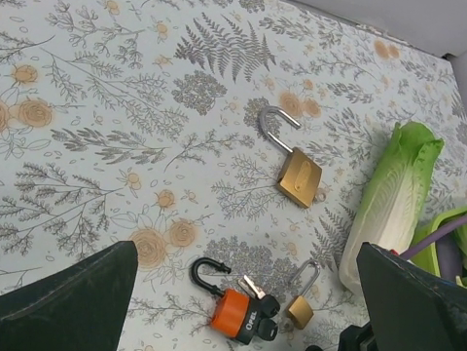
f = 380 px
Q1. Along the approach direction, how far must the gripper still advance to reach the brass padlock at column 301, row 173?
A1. About 25.9 centimeters

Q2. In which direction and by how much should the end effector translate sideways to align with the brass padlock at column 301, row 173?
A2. 6.3 centimeters to the right

